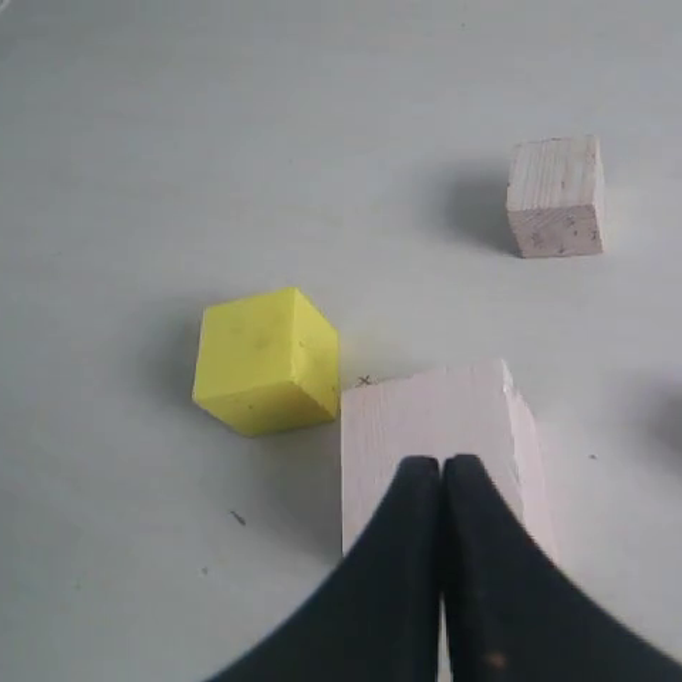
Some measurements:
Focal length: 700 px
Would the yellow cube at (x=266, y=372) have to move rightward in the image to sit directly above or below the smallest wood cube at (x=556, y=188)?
yes
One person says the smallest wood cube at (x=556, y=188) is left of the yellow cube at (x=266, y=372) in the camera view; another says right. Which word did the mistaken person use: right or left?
left
